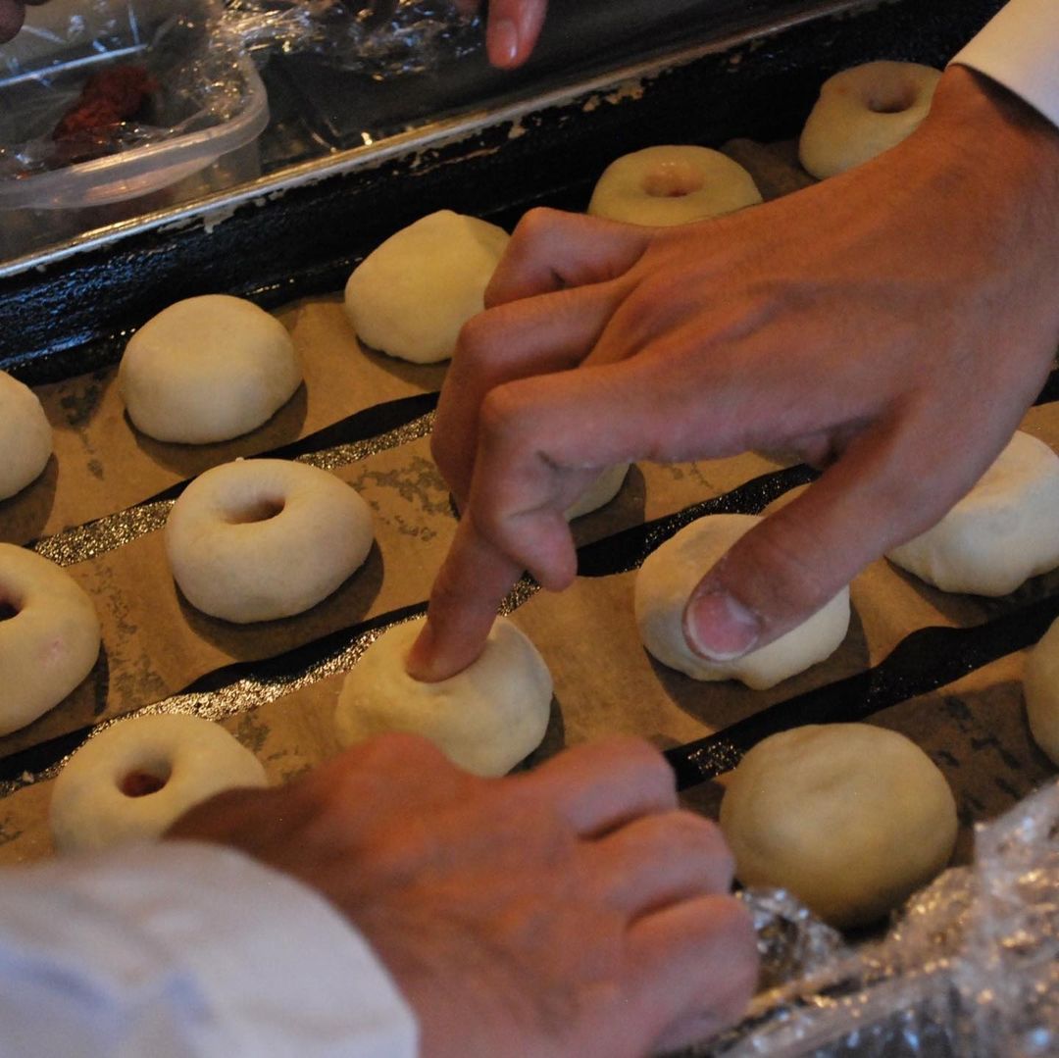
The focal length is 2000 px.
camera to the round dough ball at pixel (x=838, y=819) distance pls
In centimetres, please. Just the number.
50.1

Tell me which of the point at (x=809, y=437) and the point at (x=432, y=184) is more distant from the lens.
point at (x=432, y=184)

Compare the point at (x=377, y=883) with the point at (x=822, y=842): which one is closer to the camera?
point at (x=377, y=883)

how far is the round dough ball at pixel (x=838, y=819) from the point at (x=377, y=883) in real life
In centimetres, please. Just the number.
16.3

